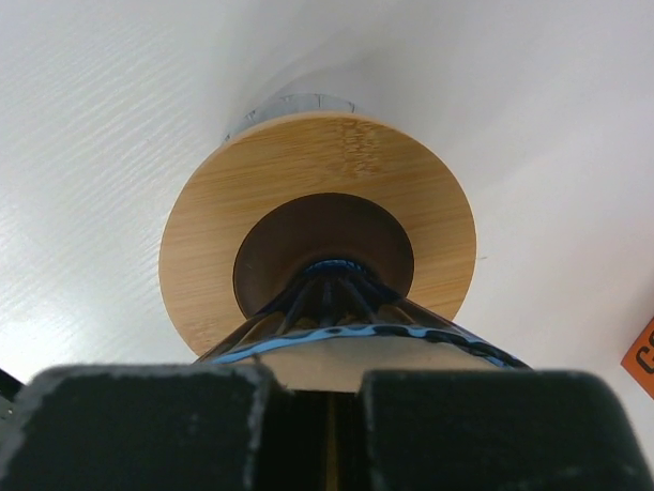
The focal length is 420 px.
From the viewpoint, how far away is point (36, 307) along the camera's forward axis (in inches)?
10.30

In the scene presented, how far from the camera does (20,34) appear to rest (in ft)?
0.649

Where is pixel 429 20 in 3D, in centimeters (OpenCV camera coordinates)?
(5.4, -11.9, 21.9)

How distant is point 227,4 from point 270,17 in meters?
0.021

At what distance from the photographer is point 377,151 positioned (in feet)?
0.460

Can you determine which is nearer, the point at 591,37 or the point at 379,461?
the point at 379,461

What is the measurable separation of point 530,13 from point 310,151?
0.174 metres

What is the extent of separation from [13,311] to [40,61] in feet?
0.503

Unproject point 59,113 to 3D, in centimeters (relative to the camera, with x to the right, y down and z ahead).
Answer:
(-13.7, -6.8, 21.5)

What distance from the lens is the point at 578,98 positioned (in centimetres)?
24.9

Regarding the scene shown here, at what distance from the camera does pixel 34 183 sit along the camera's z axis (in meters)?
0.228

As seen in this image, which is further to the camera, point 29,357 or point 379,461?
point 29,357

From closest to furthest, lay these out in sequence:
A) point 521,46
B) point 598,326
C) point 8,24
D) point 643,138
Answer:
1. point 8,24
2. point 521,46
3. point 643,138
4. point 598,326

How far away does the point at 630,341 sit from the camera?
349 millimetres

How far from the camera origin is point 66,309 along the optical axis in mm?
265

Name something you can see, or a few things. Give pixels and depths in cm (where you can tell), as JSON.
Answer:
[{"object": "coffee filter", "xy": [414, 362]}, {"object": "dripper", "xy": [329, 292], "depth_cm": 12.2}, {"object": "grey mug", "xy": [280, 103], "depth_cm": 22.7}, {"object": "wooden ring", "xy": [318, 169]}]

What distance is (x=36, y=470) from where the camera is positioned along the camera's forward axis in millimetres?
29

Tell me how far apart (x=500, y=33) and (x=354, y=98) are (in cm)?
8.8
